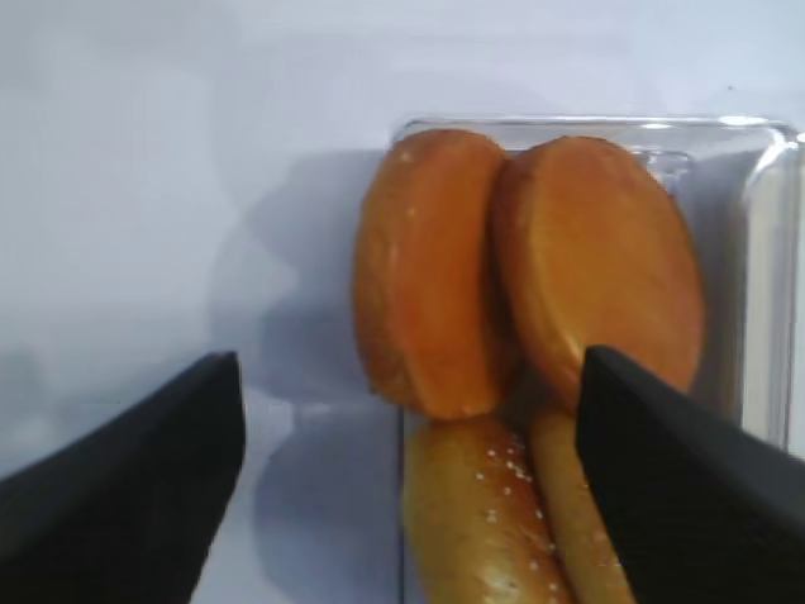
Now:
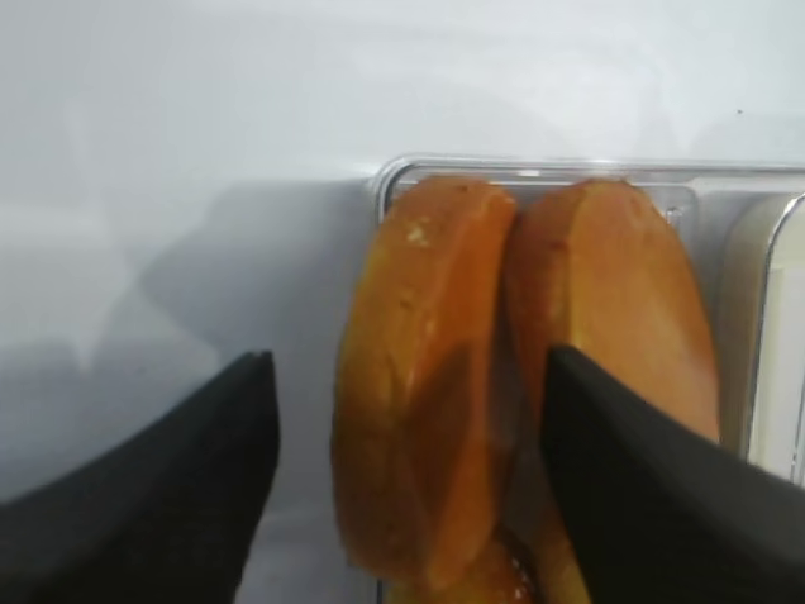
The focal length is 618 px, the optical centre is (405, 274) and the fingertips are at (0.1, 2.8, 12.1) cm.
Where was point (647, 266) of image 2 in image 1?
[623, 204]
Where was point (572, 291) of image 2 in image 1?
[534, 207]
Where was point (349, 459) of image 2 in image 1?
[359, 302]
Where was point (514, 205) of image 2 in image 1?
[502, 154]
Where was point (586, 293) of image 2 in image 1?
[549, 210]
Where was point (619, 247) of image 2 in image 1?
[589, 184]
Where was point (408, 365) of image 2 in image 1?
[393, 235]
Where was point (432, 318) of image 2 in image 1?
[412, 206]
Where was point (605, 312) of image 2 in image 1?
[569, 227]
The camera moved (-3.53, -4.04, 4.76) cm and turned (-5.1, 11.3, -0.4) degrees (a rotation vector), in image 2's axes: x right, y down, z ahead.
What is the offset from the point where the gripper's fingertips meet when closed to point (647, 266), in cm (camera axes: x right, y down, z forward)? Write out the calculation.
Same point in image 1: (623, 204)
Lens distortion: small
With the camera's turn undone = (623, 204) rotated by (5.1, -11.3, 0.4) degrees = (496, 153)
Disparity in x = 496 - 647 = -151 px
Pixels from centre = 496 - 405 = 91 px
Depth = (focal length · move right - pixels from centre · move ahead) / disparity = (618 · (-3.53) - 91 · 4.76) / (-151) = (-2181.54 - 433.16) / (-151) = -2614.7 / (-151) = 17.3 cm
Right of the camera = (x - centre x) · depth / focal length = (647 - 405) · 17.3 / 618 = 6.8 cm
Down from the camera = (y - centre y) · depth / focal length = (266 - 274) · 17.3 / 618 = -0.2 cm
From the fingertips = (right, down, depth) - fingertips = (6.8, -0.2, 17.3) - (0.1, 2.8, 12.1) = (6.7, -3.0, 5.2) cm
If I closed now, would that point be between the fingertips? no
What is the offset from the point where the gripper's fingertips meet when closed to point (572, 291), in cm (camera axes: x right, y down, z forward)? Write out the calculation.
Same point in image 1: (534, 207)
Lens distortion: small
With the camera's turn undone = (534, 207) rotated by (5.1, -11.3, 0.4) degrees = (412, 153)
Disparity in x = 412 - 572 = -160 px
Pixels from centre = 412 - 405 = 7 px
Depth = (focal length · move right - pixels from centre · move ahead) / disparity = (618 · (-3.53) - 7 · 4.76) / (-160) = (-2181.54 - 33.32) / (-160) = -2214.86 / (-160) = 13.8 cm
Right of the camera = (x - centre x) · depth / focal length = (572 - 405) · 13.8 / 618 = 3.7 cm
Down from the camera = (y - centre y) · depth / focal length = (291 - 274) · 13.8 / 618 = 0.4 cm
From the fingertips = (right, down, depth) - fingertips = (3.7, 0.4, 13.8) - (0.1, 2.8, 12.1) = (3.6, -2.4, 1.7) cm
If I closed now, would that point be between the fingertips? no
